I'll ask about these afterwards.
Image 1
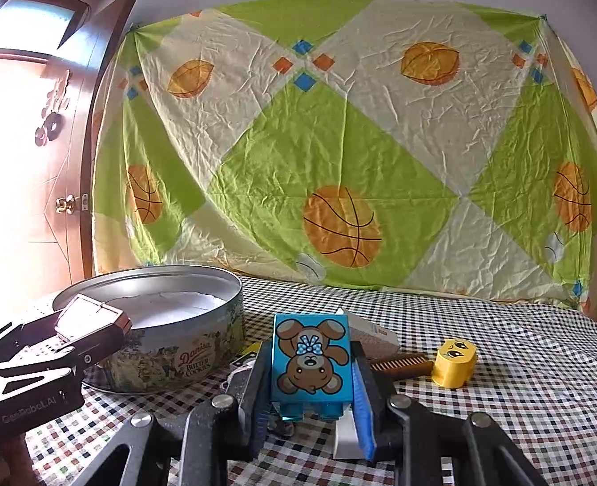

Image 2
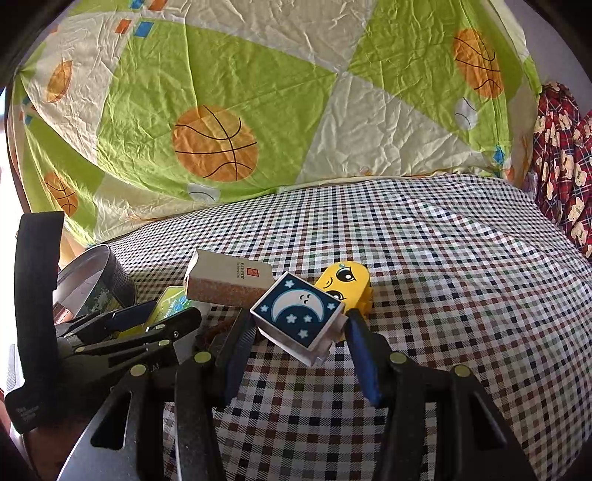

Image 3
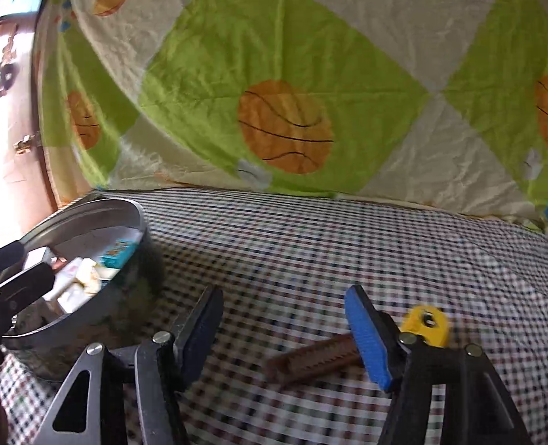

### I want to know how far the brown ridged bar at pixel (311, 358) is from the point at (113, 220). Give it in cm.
33.5 centimeters

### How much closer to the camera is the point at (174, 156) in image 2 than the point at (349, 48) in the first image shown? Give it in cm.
12.7 centimeters

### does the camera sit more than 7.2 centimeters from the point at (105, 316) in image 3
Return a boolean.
true

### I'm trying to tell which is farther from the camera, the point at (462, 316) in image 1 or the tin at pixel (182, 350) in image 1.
the point at (462, 316) in image 1

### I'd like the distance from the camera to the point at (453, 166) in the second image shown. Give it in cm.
34.8 centimeters

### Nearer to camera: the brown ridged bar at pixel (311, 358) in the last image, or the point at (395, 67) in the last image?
the brown ridged bar at pixel (311, 358) in the last image

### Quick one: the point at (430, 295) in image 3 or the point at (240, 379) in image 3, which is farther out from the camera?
the point at (430, 295) in image 3

